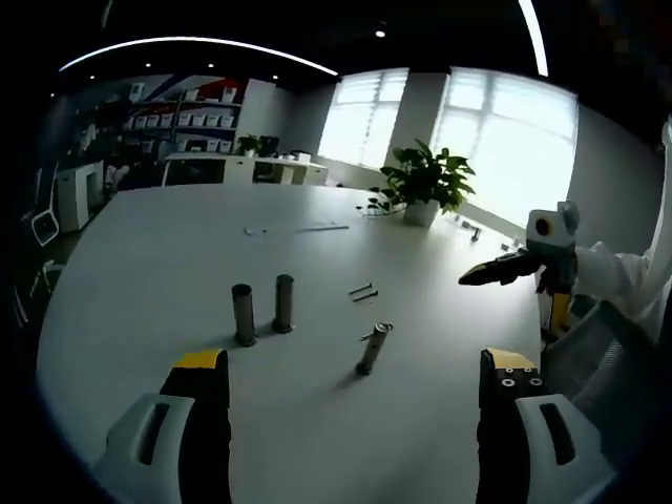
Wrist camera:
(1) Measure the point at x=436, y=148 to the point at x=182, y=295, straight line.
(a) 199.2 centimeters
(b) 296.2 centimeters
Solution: (b)
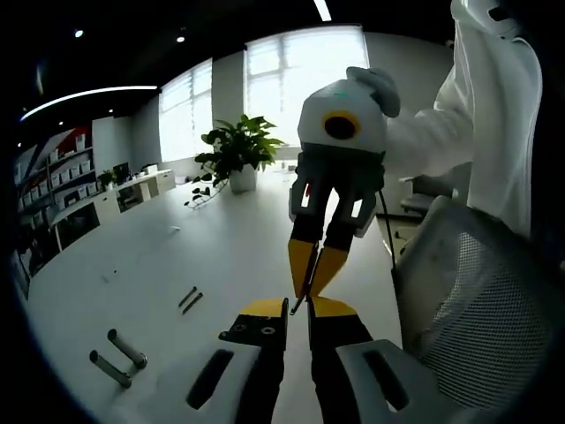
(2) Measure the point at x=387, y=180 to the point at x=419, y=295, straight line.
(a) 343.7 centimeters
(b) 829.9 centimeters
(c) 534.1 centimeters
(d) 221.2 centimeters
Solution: (d)
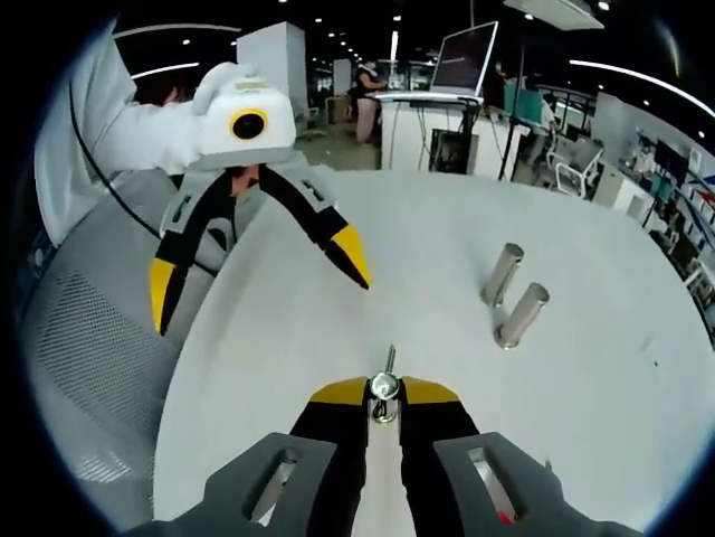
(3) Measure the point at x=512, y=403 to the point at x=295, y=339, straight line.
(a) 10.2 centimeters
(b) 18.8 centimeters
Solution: (b)
